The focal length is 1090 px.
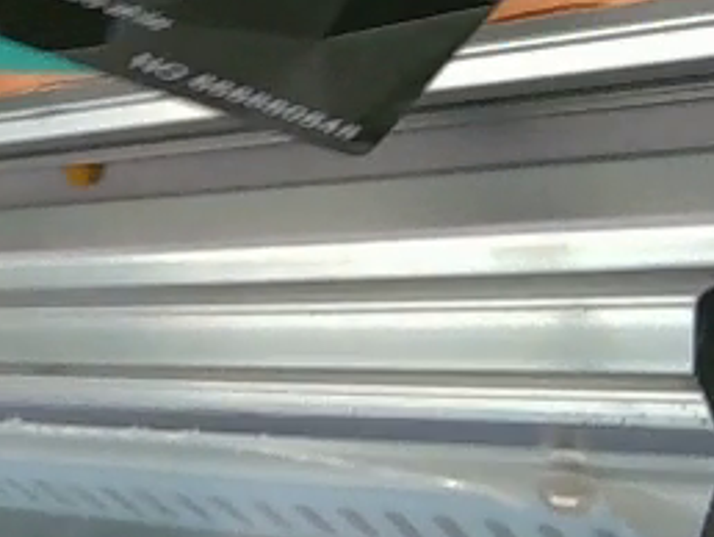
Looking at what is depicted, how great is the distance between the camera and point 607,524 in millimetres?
211

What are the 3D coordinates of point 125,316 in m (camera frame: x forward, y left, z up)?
(0.187, 0.040, -0.008)

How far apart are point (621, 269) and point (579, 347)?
0.023 m

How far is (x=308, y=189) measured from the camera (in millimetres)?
153

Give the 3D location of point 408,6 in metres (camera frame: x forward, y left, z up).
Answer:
(0.105, -0.005, 0.025)

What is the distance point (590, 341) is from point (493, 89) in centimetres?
4.5

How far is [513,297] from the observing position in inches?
6.23

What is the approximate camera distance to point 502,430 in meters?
0.197

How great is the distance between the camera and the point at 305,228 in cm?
15.4

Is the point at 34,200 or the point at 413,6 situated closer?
the point at 413,6

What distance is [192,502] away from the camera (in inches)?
10.47

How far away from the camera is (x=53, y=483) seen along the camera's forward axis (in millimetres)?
277

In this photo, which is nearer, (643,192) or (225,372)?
(643,192)

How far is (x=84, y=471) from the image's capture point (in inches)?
10.23

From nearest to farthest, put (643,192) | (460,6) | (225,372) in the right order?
1. (460,6)
2. (643,192)
3. (225,372)

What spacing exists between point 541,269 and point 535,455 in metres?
0.057

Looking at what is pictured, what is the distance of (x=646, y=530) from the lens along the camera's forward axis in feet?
0.686

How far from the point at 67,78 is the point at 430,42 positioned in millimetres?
46

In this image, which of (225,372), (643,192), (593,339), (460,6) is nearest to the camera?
(460,6)

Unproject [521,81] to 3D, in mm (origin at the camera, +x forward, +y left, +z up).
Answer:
(131, -19, 22)

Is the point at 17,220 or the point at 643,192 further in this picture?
the point at 17,220

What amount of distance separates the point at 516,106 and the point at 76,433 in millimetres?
136

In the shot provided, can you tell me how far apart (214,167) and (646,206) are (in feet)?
0.197
